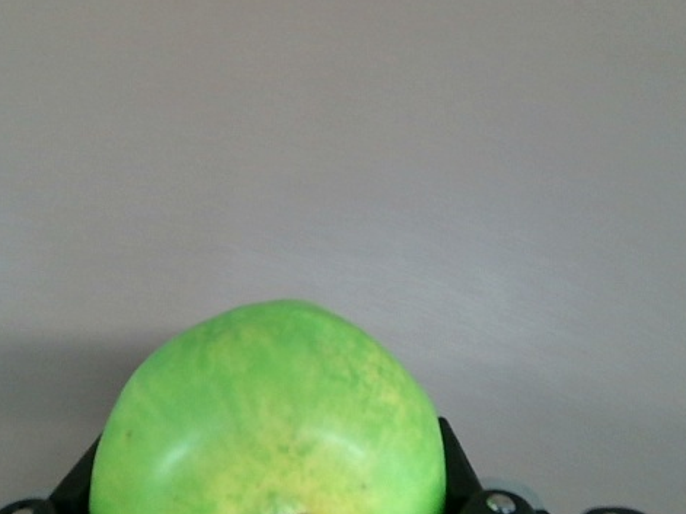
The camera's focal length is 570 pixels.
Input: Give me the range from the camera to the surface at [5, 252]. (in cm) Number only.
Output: 25.8
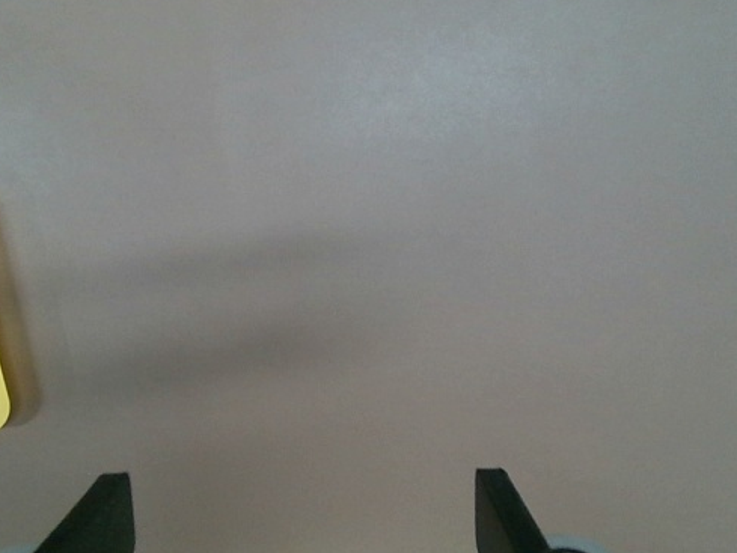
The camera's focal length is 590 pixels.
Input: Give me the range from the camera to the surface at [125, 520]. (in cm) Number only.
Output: 14.2
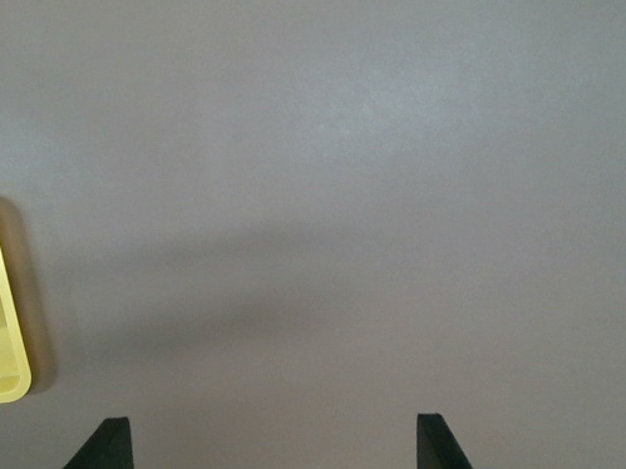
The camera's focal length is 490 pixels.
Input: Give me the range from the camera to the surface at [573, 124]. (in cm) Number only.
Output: 57.6
